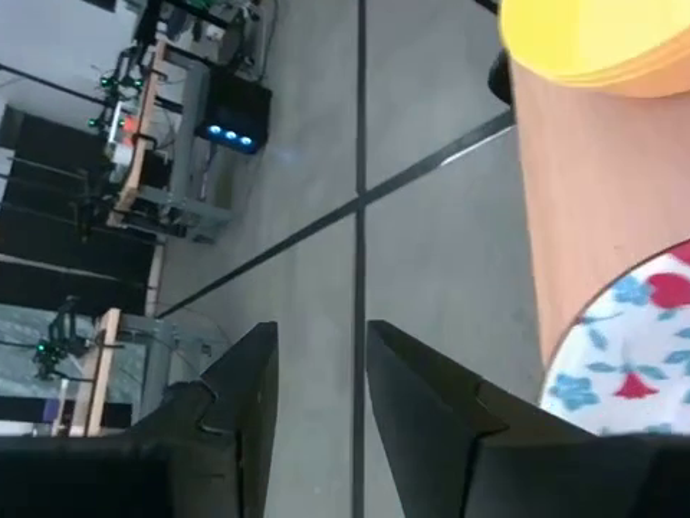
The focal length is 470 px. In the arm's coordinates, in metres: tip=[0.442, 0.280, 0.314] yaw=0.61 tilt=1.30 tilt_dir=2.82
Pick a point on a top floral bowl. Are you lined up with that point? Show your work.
Top floral bowl: pixel (643, 376)
Going straight down, the gripper lands at: (588, 390)
Offset right in the image ≈ 0.012 m
Offset up in the image ≈ 0.003 m
Image right, in the arm's axes = (cos(yaw), sin(yaw)) = (cos(0.61), sin(0.61)) = (0.820, 0.573)
Image up, in the arm's axes = (-sin(yaw), cos(yaw)) = (-0.573, 0.820)
Move = offset right × image right + offset up × image up = 0.012 × (0.820, 0.573) + 0.003 × (-0.573, 0.820) = (0.008, 0.009) m
Goal = tip + move = (0.442, 0.280) + (0.008, 0.009) = (0.450, 0.289) m
Length of the move = √(0.008² + 0.009²) = 0.012 m
Lined up (within 0.02 m)? 0.012 < 0.02, so yes
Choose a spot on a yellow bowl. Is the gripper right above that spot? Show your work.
Yellow bowl: pixel (575, 38)
Going straight down, the gripper lands at: (588, 390)
Offset right in the image ≈ 0.035 m (measured in the arm's xy plane; from this camera angle, the point appears left of the landing spot)
Offset up in the image ≈ 0.140 m
Image right, in the arm's axes = (cos(yaw), sin(yaw)) = (cos(0.61), sin(0.61)) = (0.820, 0.573)
Image up, in the arm's axes = (-sin(yaw), cos(yaw)) = (-0.573, 0.820)
Move = offset right × image right + offset up × image up = 0.035 × (0.820, 0.573) + 0.140 × (-0.573, 0.820) = (-0.052, 0.135) m
Goal = tip + move = (0.442, 0.280) + (-0.052, 0.135) = (0.390, 0.415) m
Length of the move = √((-0.052)² + 0.135²) = 0.145 m
Lined up (within 0.02 m)? 0.145 ≥ 0.02, so no
